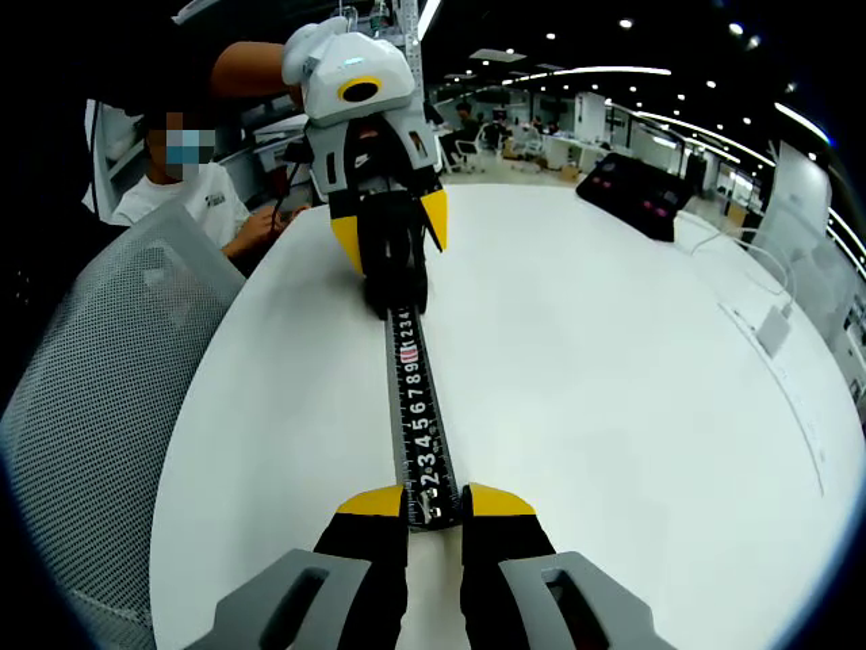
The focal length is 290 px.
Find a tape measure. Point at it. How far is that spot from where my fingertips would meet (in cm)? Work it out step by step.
Where the fingertips would meet: pixel (444, 475), depth ≈ 12.5 cm
Tape measure: pixel (425, 467), depth ≈ 12.4 cm
Ahead = object depth - fingertip depth = 12.4 - 12.5 = -0.1 cm
Right of the fingertips ≈ -0.9 cm
Down from the fingertips ≈ -0.5 cm
Distance = sqrt(ahead^2 + right^2 + down^2) = sqrt((-0.1)^2 + (-0.9)^2 + (-0.5)^2) = 1.0 cm
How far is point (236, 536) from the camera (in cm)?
10.3
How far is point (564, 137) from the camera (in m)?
3.311
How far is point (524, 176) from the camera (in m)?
3.194
